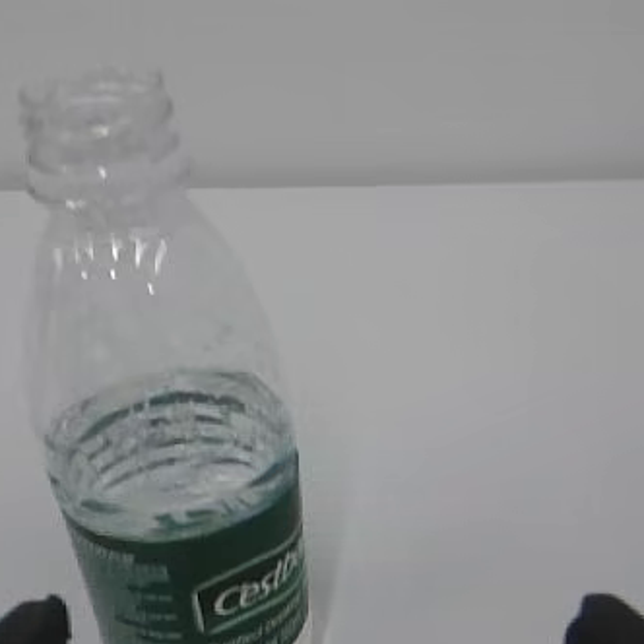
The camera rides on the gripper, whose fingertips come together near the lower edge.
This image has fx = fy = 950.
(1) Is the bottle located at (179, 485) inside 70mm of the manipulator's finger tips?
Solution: No.
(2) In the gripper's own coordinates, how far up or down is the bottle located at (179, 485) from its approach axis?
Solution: 26mm down.
